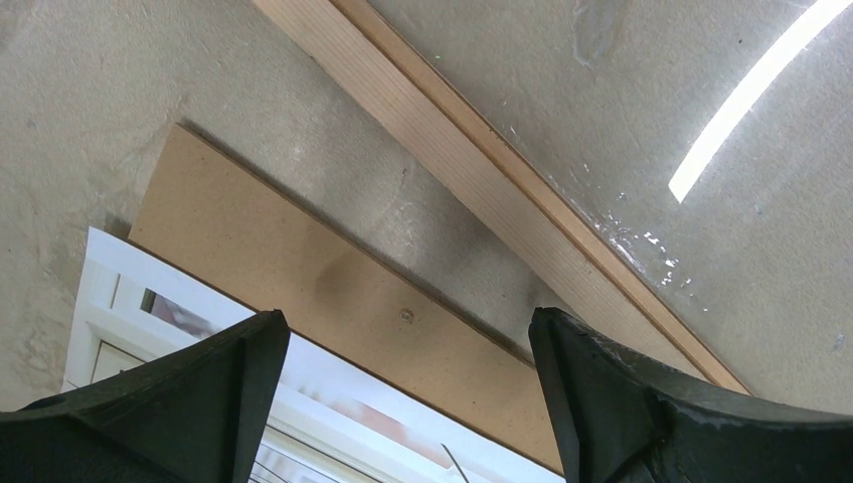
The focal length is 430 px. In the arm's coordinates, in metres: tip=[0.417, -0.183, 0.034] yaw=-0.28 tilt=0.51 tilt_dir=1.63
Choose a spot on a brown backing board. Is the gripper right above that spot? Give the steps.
Brown backing board: at (217, 225)
Spot straight below the gripper: (419, 299)
Offset right in the picture ≈ -0.077 m
Offset up in the picture ≈ 0.025 m
Picture right, in the arm's axes = (cos(yaw), sin(yaw)) = (cos(-0.28), sin(-0.28)) = (0.961, -0.276)
Picture up, in the arm's axes = (-sin(yaw), cos(yaw)) = (0.276, 0.961)
Move = offset right * picture right + offset up * picture up = -0.077 * (0.961, -0.276) + 0.025 * (0.276, 0.961) = (-0.067, 0.045) m
New position = tip + move = (0.417, -0.183) + (-0.067, 0.045) = (0.350, -0.138) m
Distance to move = sqrt((-0.067)^2 + 0.045^2) = 0.081 m
Lined up (within 0.02 m)? 0.081 >= 0.02, so no
